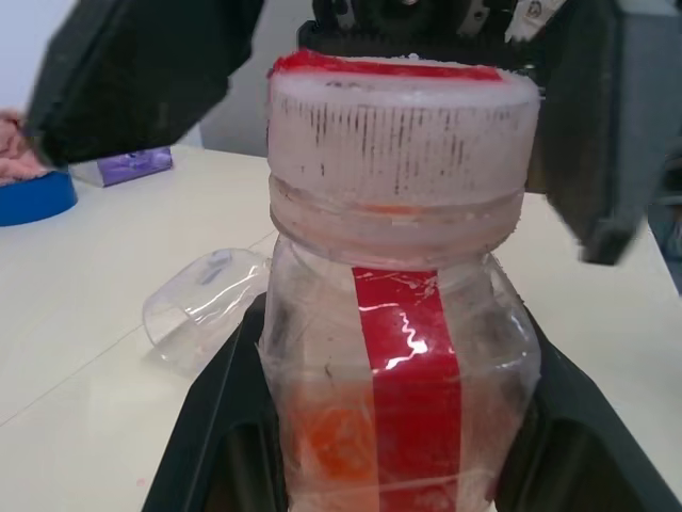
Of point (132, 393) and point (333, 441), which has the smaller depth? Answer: Point (333, 441).
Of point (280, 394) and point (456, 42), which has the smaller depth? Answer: Point (280, 394).
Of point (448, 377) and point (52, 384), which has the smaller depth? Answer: Point (448, 377).
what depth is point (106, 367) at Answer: 28.5cm.
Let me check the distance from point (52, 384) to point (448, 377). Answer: 30.4cm.
